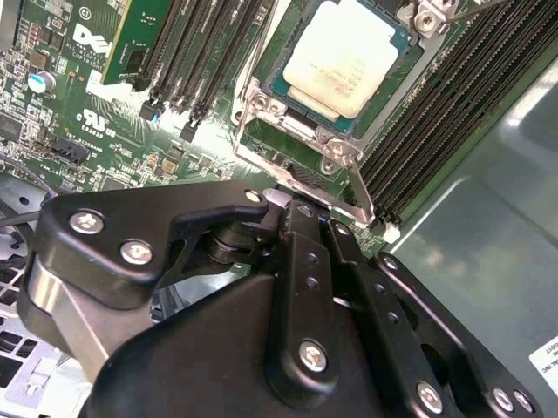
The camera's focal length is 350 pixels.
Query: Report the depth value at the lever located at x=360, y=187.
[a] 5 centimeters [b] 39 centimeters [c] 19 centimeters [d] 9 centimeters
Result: c
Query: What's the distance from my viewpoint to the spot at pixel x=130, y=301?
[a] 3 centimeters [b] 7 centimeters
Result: b
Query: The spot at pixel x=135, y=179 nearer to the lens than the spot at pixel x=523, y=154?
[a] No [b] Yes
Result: a
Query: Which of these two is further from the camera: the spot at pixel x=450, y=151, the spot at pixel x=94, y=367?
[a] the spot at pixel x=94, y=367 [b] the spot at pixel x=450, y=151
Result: b
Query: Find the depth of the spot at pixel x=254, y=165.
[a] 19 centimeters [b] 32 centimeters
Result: a
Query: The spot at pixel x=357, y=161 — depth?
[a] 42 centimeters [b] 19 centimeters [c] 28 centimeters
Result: b
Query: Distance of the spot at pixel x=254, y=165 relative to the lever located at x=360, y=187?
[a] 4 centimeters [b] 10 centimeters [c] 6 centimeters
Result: c
